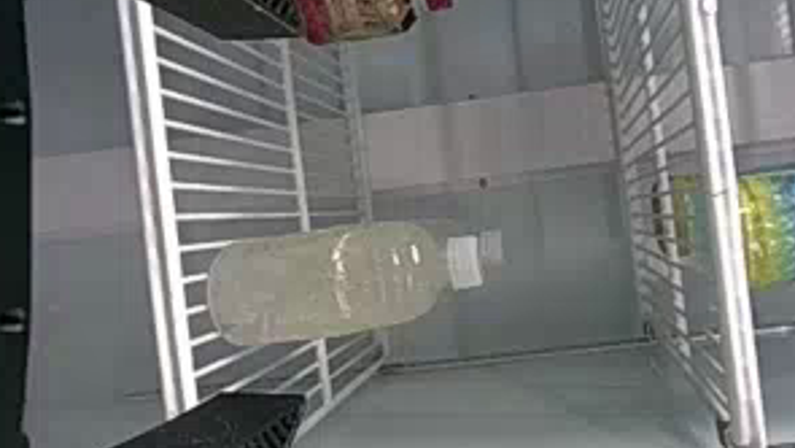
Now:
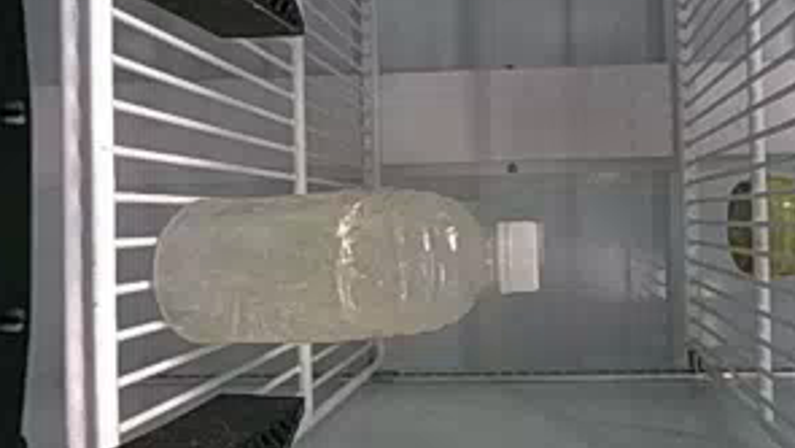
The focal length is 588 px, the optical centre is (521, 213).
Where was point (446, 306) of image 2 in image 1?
[414, 302]
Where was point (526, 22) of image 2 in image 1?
[482, 57]
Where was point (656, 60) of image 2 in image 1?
[596, 79]
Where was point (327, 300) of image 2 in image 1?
[330, 306]
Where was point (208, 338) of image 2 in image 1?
[249, 341]
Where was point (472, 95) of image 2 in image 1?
[440, 126]
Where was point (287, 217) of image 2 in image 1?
[295, 249]
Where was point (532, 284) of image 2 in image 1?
[476, 280]
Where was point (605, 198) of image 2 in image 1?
[563, 200]
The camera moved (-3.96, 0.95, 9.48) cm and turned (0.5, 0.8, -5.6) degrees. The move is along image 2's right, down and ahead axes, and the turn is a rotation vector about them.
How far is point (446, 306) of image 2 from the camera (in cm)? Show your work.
Match in image 1: (414, 302)
Lens distortion: small
With the camera's turn undone = (414, 302) rotated by (-0.5, -0.8, 5.6) degrees = (397, 296)
Parallax in x = 397 − 446 = -49 px
Pixels from centre = 397 − 521 = -124 px
Depth = (focal length × move right − pixels from centre × move ahead) / parallax = (588 × (-3.96) − (-124) × 9.48) / (-49) = (-2328.48 − (-1175.52)) / (-49) = -1152.96 / (-49) = 23.5 cm
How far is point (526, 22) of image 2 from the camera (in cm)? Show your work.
Match in image 1: (482, 57)
Lens distortion: small
With the camera's turn undone = (482, 57) rotated by (-0.5, -0.8, 5.6) degrees = (489, 59)
Parallax in x = 489 − 526 = -37 px
Pixels from centre = 489 − 521 = -32 px
Depth = (focal length × move right − pixels from centre × move ahead) / parallax = (588 × (-3.96) − (-32) × 9.48) / (-37) = (-2328.48 − (-303.36)) / (-37) = -2025.12 / (-37) = 54.7 cm
